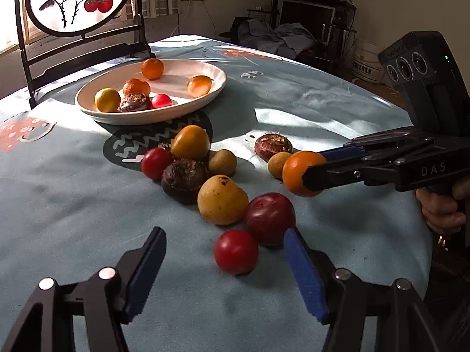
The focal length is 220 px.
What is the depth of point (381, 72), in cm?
108.3
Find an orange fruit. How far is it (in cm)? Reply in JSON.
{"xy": [296, 165], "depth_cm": 16.0}
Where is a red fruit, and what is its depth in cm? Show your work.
Pixel: (235, 250)
Edges: (213, 252), (258, 252)
Apparent span = 258 - 213 = 45 px
Physical span ≈ 3.0 cm
Distance from the camera = focal length × physical span / apparent span = 220 × 3.0 / 45 = 14.7 cm
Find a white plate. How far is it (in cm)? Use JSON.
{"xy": [173, 83], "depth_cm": 38.7}
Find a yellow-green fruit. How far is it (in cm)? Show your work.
Pixel: (221, 201)
Edges: (202, 185), (240, 219)
Apparent span = √((240 - 202)² + (219 - 185)²) = 51 px
Physical span ≈ 3.8 cm
Distance from the camera = focal length × physical span / apparent span = 220 × 3.8 / 51 = 16.4 cm
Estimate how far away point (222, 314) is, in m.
0.122
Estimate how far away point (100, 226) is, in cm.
16.7
